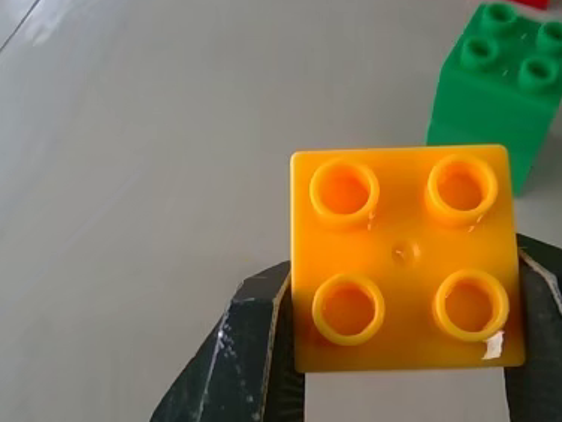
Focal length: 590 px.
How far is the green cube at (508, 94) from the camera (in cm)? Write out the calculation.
Real size ≈ 3.1 cm
Opposite edges: (443, 66), (553, 113)
Apparent size = √((553 − 443)² + (113 − 66)²) = 120 px
Depth = focal length × real size / apparent size = 590 × 3.1 / 120 = 15.2 cm
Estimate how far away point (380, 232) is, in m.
0.088
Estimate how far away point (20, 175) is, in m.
0.179
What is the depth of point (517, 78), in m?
0.154
